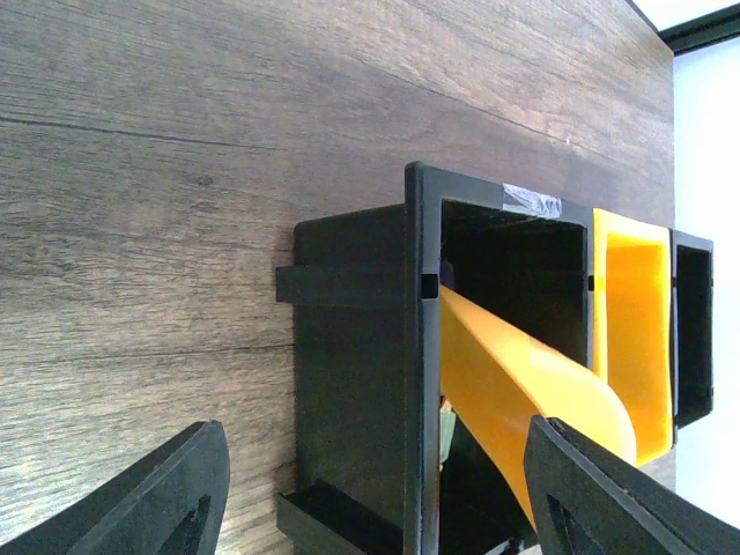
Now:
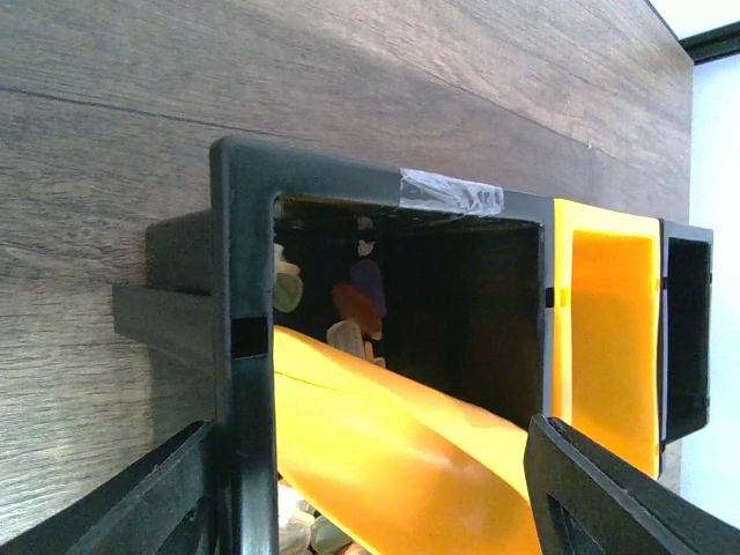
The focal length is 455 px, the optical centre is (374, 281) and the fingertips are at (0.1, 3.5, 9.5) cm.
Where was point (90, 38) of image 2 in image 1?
[42, 59]
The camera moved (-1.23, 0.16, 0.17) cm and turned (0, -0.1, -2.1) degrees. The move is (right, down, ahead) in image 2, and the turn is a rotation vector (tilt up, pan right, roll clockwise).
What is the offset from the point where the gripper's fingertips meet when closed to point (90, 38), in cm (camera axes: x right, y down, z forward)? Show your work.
In image 1: (42, 59)
Lens distortion: small
With the camera's turn undone = (42, 59) rotated by (0, 0.1, 2.1) degrees = (52, 47)
Shift in x = 52 - 90 = -38 px
Pixels from centre = 52 - 374 = -322 px
Depth = (focal length * move right - pixels from centre * move ahead) / shift = (455 * (-1.23) - (-322) * 0.17) / (-38) = (-559.65 - (-54.74)) / (-38) = -504.91 / (-38) = 13.3 cm
Right of the camera = (x - centre x) * depth / focal length = (90 - 374) * 13.3 / 455 = -8.3 cm
Down from the camera = (y - centre y) * depth / focal length = (38 - 281) * 13.3 / 455 = -7.1 cm
From the fingertips = (right, down, depth) - fingertips = (-8.3, -7.1, 13.3) - (0.1, 3.5, 9.5) = (-8.4, -10.6, 3.8) cm
If I closed now, would that point be between the fingertips? no
